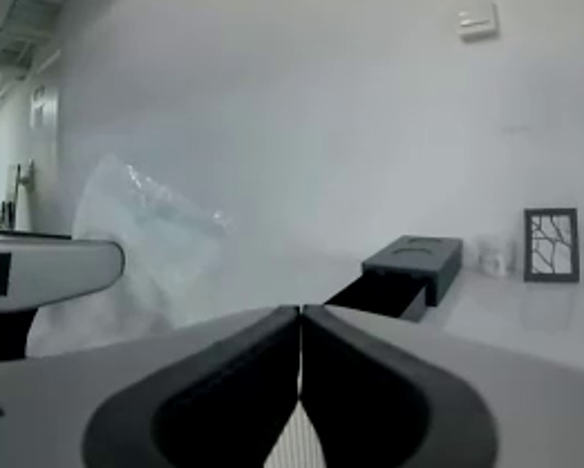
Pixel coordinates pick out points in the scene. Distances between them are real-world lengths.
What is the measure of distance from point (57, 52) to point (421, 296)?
10.893ft

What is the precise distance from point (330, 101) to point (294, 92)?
130mm

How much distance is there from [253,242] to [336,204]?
34.4 centimetres

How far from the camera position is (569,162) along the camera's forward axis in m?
0.57

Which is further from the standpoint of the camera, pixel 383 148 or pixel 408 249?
pixel 383 148

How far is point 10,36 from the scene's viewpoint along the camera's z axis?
8.104 feet

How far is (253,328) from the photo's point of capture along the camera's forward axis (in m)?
0.10

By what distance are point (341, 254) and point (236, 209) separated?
41.8 cm

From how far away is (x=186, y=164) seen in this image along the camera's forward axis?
130.3cm

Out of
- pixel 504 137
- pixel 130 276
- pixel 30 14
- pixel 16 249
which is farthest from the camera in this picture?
pixel 30 14

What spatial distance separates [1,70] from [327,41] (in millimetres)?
4376

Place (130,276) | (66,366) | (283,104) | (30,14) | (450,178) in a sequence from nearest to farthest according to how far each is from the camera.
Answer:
(66,366) → (130,276) → (450,178) → (283,104) → (30,14)

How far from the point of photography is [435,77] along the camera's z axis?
692mm

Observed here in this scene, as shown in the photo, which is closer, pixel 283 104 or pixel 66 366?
pixel 66 366

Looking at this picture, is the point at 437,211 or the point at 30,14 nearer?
the point at 437,211

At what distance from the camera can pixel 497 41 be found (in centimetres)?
58.8

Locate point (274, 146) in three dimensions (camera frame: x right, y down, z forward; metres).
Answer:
(-0.056, -0.266, 1.018)

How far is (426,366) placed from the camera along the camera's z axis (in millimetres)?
75

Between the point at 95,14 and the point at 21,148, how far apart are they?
242.7cm

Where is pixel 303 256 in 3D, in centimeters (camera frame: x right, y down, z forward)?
(3.3, 6.7, 102.6)

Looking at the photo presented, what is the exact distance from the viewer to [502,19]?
0.57m

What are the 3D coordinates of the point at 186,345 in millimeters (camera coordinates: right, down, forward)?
(-27, 30, 88)

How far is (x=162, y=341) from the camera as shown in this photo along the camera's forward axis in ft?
0.29
